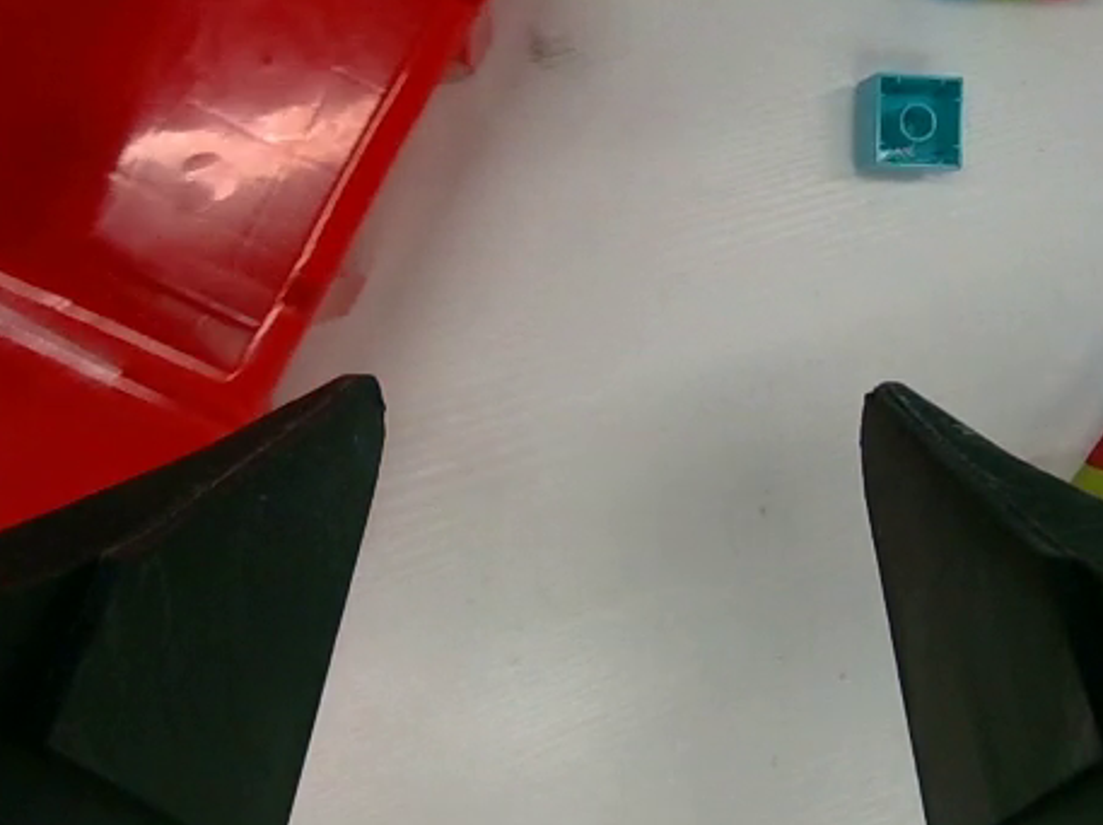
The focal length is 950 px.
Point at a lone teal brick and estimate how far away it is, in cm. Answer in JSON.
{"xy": [911, 121], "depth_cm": 33.0}
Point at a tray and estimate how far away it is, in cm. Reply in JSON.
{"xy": [177, 61], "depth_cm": 29.8}
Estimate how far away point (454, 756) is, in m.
0.319
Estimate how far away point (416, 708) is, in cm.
31.7
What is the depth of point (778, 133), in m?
0.333
